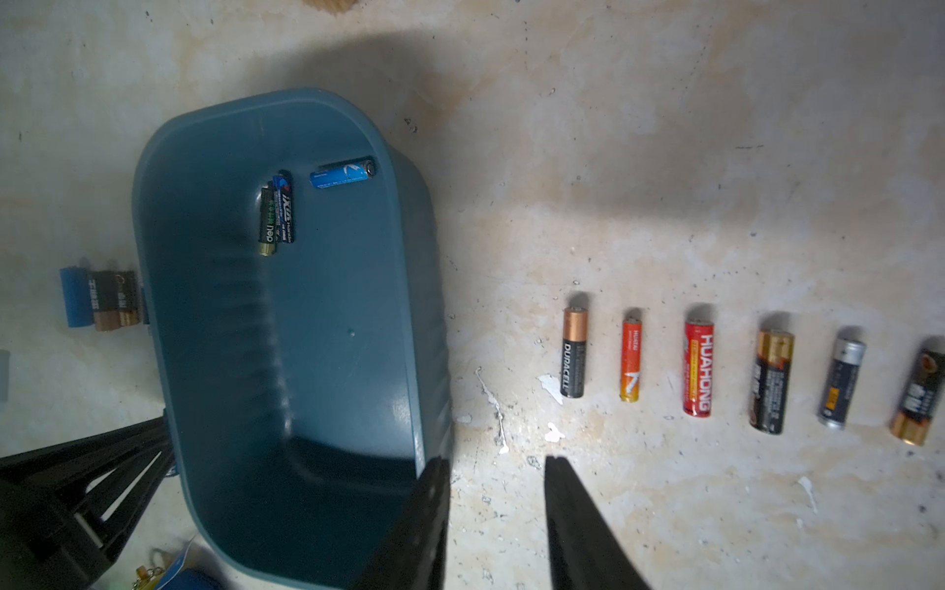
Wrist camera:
Operator: Say which of the shallow teal plastic storage box at (300, 340) and the slim orange battery at (631, 324) is closer to the gripper's fingertips.
[A] the slim orange battery [B] the shallow teal plastic storage box
Robot: A
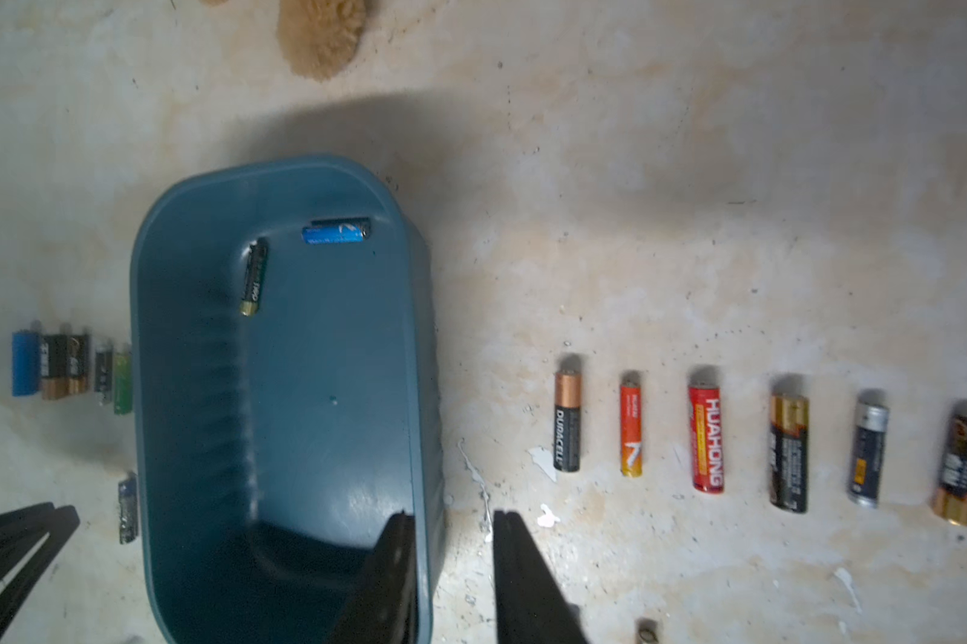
Operator: Say which of the blue battery at (328, 230) and the orange battery at (631, 386) is closer to the gripper's fingertips.
[A] the orange battery [B] the blue battery
Robot: A
